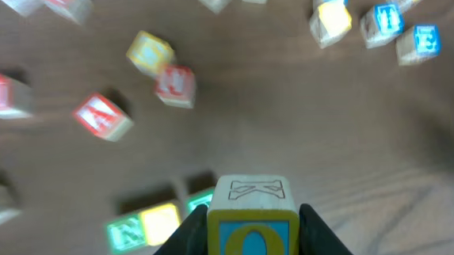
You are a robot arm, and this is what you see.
Can you estimate how wide the green-bordered cube at pixel 125,231 actually is?
Answer: About 1.2 in.
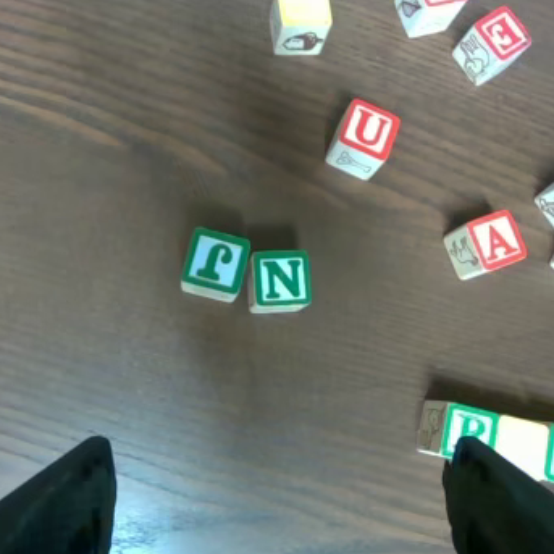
Can you estimate how wide the green cube at pixel 281,280 actually is?
Answer: About 1.2 in.
